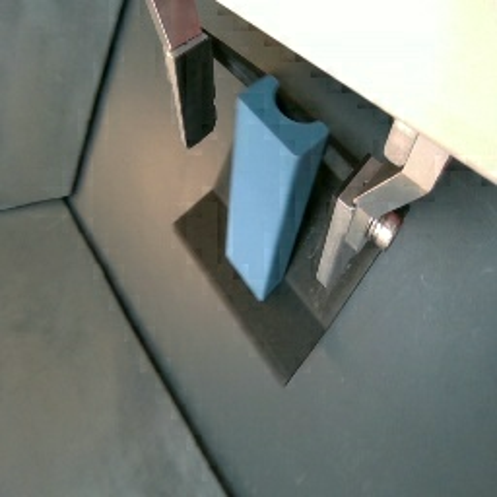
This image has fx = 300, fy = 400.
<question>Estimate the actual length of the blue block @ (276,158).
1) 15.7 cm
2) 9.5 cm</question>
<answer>2)</answer>
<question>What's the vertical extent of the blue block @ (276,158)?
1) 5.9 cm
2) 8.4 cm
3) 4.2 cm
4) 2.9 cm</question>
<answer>2)</answer>
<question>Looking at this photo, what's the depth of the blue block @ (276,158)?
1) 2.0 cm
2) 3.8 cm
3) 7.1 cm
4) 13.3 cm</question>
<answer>4)</answer>
